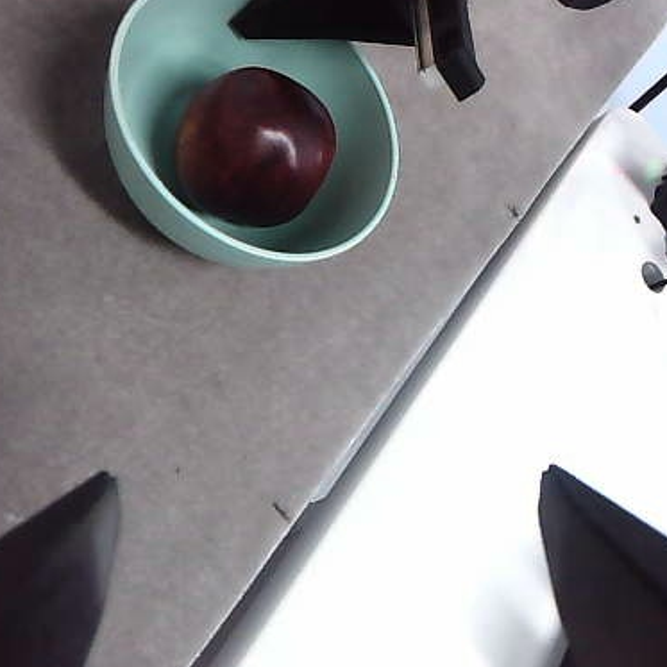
(1) To be horizontally centred in the wrist-camera photo, does the teal bowl at x=172, y=45 need to move right or left?
Solution: Right
(2) Determine whether the gripper fingers lie to the left or right of the dark maroon plum in image coordinates.
Solution: Right
